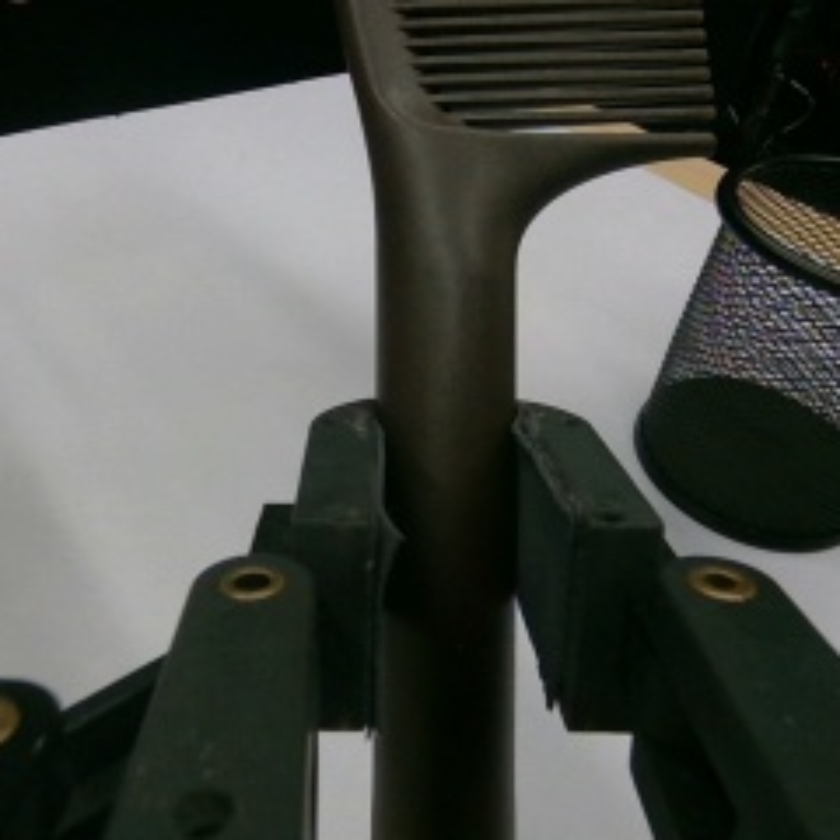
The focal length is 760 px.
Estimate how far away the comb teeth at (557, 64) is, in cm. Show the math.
Real size ~ 3.4 cm
Opposite edges: (414, 64), (705, 64)
Size in pixels = 705 - 414 = 291 px
Depth = focal length * real size / size in pixels = 760 * 3.4 / 291 = 8.9 cm
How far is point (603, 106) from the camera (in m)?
0.09
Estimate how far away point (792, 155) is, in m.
0.24
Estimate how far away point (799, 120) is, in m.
1.73
